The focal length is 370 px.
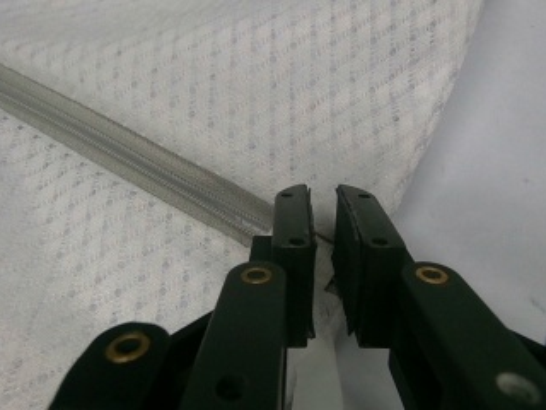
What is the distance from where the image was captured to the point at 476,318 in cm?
5.7

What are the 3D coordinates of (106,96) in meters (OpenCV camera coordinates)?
(-0.059, -0.038, 0.133)

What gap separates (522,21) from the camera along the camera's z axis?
14.4 centimetres

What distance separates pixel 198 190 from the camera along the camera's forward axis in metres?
0.108

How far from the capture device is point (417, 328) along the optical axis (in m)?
0.060

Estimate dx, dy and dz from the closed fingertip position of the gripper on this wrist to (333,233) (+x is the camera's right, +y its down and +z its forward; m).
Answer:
(0.002, -0.001, -0.014)

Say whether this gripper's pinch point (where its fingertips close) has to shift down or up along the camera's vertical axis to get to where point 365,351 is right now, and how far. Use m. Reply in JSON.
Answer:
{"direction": "down", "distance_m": 0.031}

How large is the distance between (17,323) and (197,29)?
0.117 meters

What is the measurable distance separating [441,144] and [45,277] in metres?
0.129

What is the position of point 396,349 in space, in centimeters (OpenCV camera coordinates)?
(2.4, 2.8, 7.1)

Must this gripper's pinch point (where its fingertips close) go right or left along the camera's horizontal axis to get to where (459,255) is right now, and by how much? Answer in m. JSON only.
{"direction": "right", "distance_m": 0.043}

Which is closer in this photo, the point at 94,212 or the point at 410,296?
the point at 410,296

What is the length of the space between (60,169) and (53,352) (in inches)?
2.26

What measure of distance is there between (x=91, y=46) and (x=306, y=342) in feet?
0.462

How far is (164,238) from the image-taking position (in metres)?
0.105

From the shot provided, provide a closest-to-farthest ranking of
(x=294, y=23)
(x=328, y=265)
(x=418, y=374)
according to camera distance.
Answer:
1. (x=418, y=374)
2. (x=328, y=265)
3. (x=294, y=23)

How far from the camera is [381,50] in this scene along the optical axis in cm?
13.4

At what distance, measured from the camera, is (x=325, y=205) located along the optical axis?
10.3cm

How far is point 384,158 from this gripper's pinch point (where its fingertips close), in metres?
0.030

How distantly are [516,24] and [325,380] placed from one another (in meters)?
0.153

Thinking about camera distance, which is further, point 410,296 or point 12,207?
point 12,207

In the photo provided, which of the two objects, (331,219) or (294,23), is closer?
(331,219)

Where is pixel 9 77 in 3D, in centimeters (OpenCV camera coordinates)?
(-10.2, -4.9, 14.7)

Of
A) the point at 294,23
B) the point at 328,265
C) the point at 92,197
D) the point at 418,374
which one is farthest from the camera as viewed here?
the point at 294,23

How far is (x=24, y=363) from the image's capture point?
0.328 ft

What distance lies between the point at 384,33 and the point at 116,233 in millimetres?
116

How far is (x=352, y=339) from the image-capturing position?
97 millimetres
